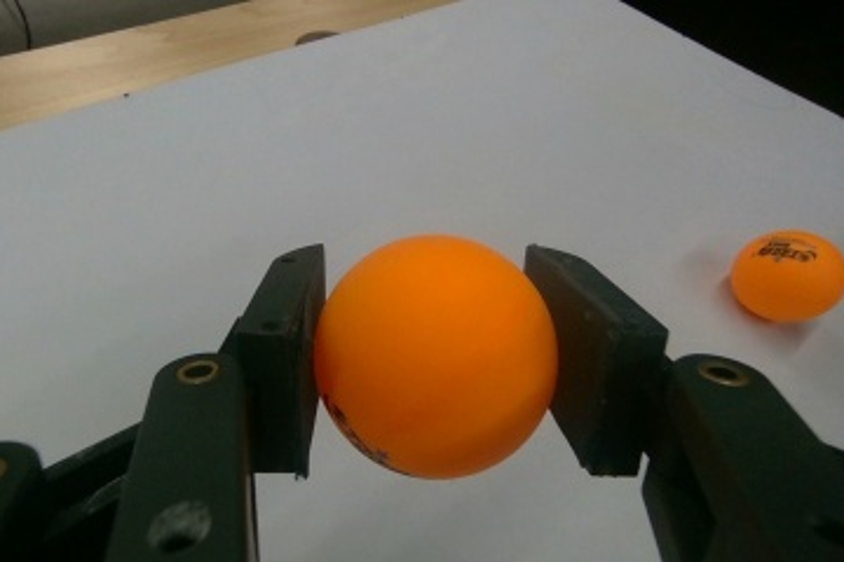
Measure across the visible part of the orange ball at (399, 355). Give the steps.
Physical size ≈ 4.1 cm
Endpoints: (315, 355), (556, 355)
Size in pixels = 556 − 315 = 241 px
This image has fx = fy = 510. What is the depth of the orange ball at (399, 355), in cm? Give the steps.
Distance = focal length × physical size ÷ size in pixels = 510 × 4.1 ÷ 241 = 8.7 cm
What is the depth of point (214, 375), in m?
0.072
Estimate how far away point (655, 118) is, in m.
0.324
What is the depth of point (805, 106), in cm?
35.4
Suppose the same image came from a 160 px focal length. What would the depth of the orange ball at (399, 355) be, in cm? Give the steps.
Distance = focal length × physical size ÷ size in pixels = 160 × 4.1 ÷ 241 = 2.7 cm
